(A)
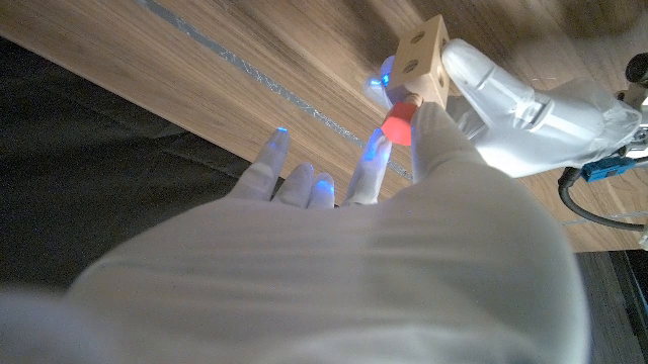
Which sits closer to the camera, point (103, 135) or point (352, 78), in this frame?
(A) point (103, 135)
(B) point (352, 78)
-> B
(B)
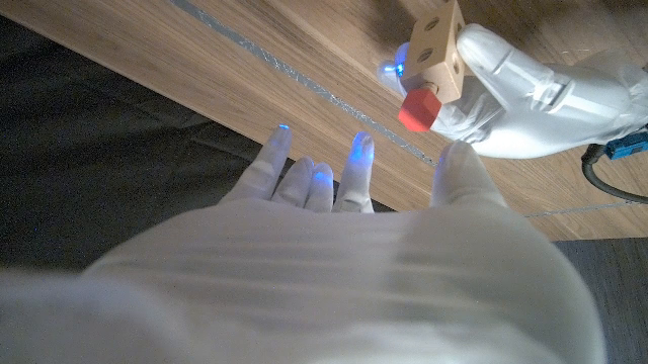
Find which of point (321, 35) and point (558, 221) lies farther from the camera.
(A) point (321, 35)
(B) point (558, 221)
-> B
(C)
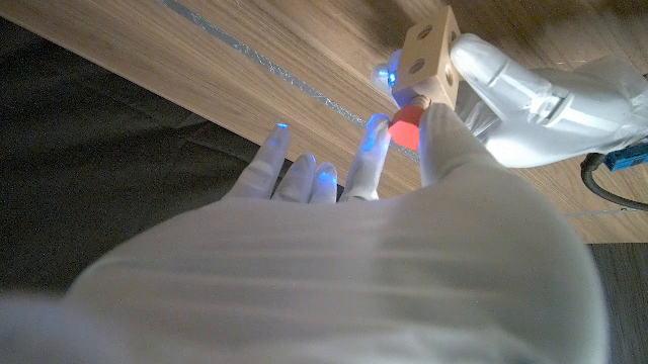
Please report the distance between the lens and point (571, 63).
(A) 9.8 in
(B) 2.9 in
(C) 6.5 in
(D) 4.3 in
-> A
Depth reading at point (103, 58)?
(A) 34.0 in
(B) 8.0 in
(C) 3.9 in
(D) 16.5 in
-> D
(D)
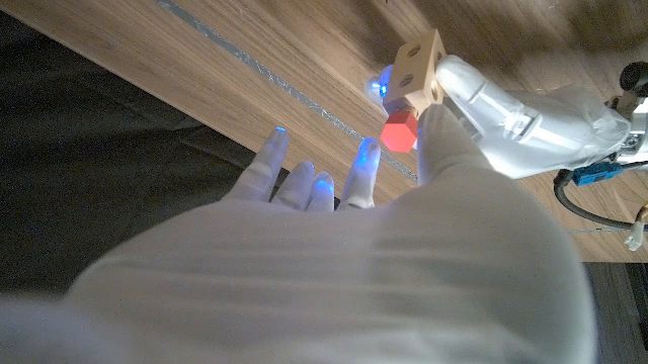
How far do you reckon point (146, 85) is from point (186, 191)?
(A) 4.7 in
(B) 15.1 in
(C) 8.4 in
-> C
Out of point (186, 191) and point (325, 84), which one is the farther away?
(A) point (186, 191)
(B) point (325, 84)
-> A
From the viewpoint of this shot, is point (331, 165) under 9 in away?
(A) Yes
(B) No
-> B
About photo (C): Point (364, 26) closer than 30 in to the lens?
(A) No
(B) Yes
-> B
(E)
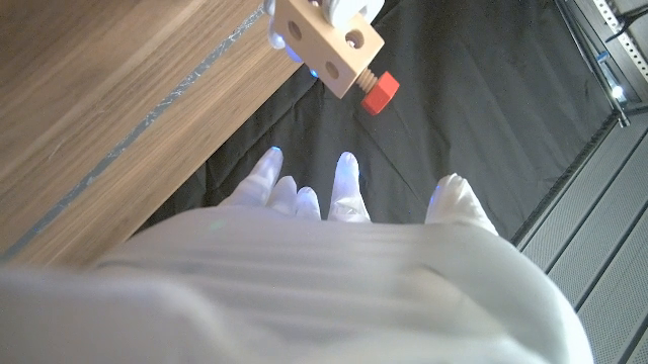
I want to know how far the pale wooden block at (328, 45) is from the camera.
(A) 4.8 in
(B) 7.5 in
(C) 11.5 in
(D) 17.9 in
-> A
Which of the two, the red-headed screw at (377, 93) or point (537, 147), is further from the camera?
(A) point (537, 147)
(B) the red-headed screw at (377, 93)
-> A
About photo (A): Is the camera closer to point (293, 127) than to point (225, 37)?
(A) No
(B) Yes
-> A
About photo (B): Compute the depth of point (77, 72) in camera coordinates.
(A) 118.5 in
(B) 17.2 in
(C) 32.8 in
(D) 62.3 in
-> B
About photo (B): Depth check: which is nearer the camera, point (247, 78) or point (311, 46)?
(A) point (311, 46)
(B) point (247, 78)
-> A
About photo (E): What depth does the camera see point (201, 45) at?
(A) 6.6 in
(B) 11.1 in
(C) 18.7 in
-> B
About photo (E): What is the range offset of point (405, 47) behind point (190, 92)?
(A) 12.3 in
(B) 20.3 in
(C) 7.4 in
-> A
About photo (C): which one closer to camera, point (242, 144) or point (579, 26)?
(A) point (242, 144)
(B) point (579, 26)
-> B
